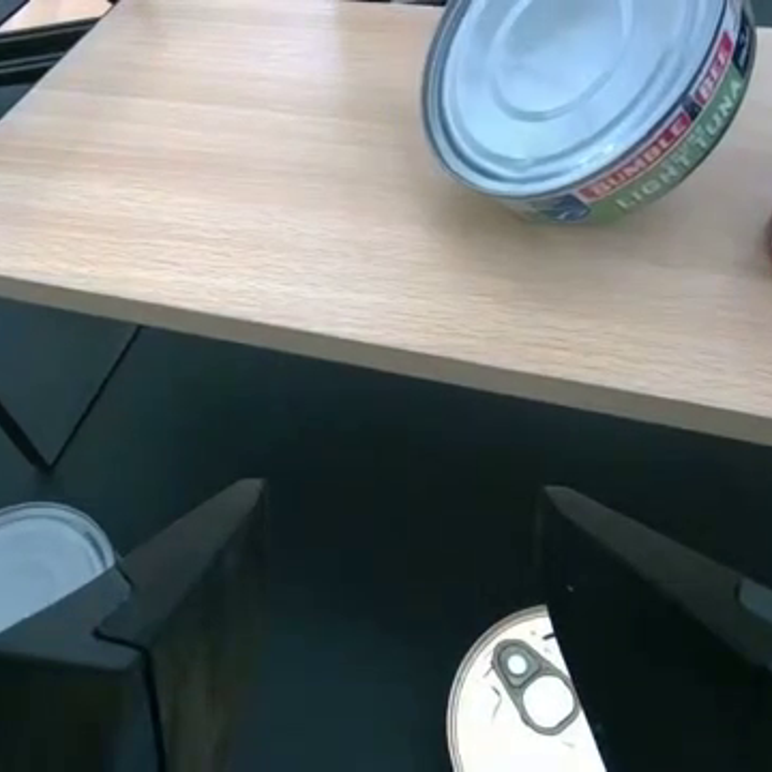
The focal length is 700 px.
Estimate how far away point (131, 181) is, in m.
0.246
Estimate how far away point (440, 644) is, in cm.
28.5
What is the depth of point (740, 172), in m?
0.223
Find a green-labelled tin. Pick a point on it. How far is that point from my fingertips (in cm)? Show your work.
Where the fingertips would meet: pixel (408, 507), depth ≈ 10.9 cm
Green-labelled tin: pixel (586, 97), depth ≈ 18.3 cm
Forward = object depth − fingertip depth = 18.3 − 10.9 = 7.4 cm
Right of the fingertips ≈ 5.4 cm
Down from the fingertips ≈ -9.6 cm
Total distance = √(forward² + right² + down²) = √(7.4² + 5.4² + (-9.6)²) = 13.3 cm
